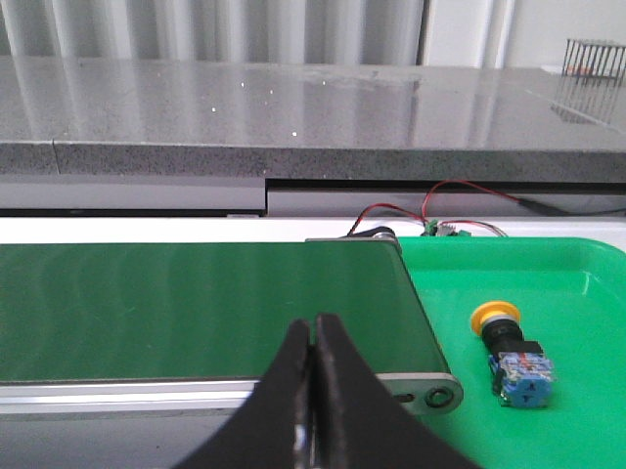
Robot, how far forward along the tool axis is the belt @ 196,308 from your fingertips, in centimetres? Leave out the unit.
17.6
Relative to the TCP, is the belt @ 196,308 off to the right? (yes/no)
no
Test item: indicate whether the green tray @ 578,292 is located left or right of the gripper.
right
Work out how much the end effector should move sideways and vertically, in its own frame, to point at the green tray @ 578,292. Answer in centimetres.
24.5 to the right, 14.9 down
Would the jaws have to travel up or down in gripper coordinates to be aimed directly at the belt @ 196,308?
down
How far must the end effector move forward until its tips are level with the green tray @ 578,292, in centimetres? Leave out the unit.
30.6
